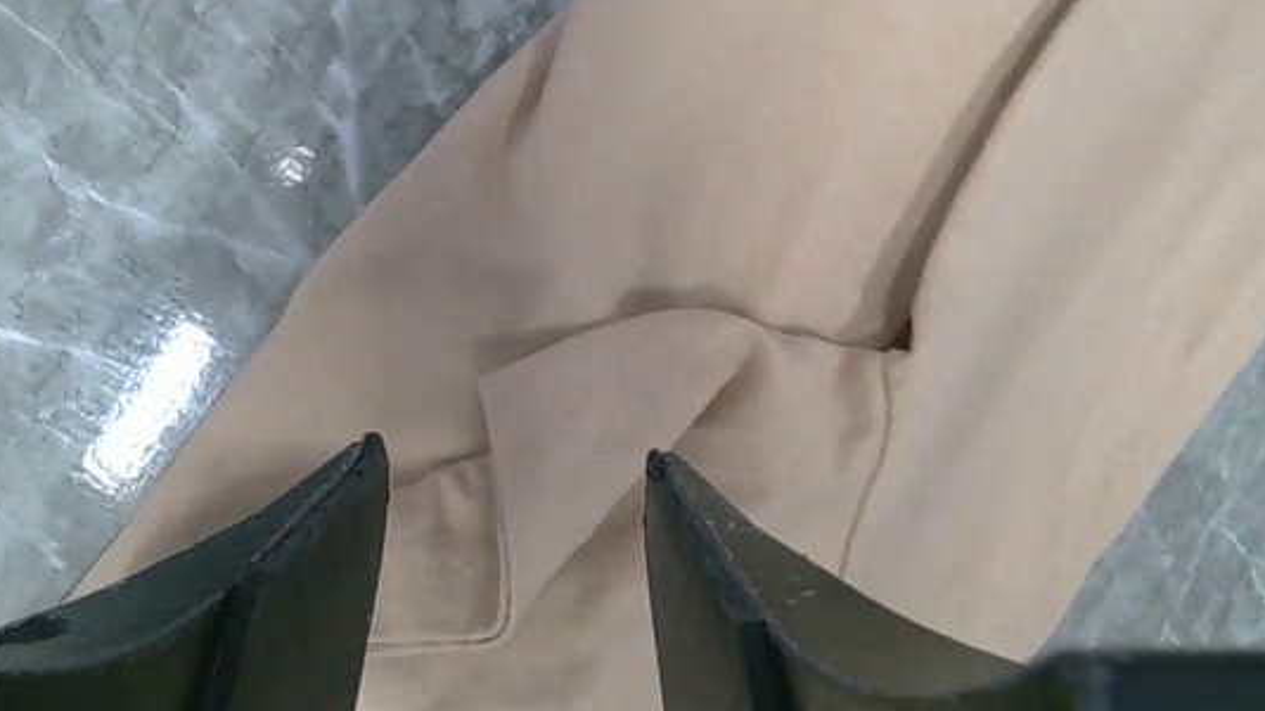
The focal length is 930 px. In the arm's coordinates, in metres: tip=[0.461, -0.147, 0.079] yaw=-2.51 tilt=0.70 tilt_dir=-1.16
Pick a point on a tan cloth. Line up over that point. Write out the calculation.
Tan cloth: at (899, 58)
Where the gripper would land: (481, 393)
Gap right in the image ≈ 0.099 m
Gap up in the image ≈ 0.074 m
Image right, in the arm's axes = (cos(yaw), sin(yaw)) = (cos(-2.51), sin(-2.51)) = (-0.807, -0.590)
Image up, in the arm's axes = (-sin(yaw), cos(yaw)) = (0.590, -0.807)
Move = gap right * image right + gap up * image up = 0.099 * (-0.807, -0.590) + 0.074 * (0.590, -0.807) = (-0.036, -0.118) m
Goal = tip + move = (0.461, -0.147) + (-0.036, -0.118) = (0.425, -0.265) m
Length of the move = sqrt((-0.036)^2 + (-0.118)^2) = 0.123 m
Lined up before the move (within 0.02 m)? 0.123 >= 0.02, so no
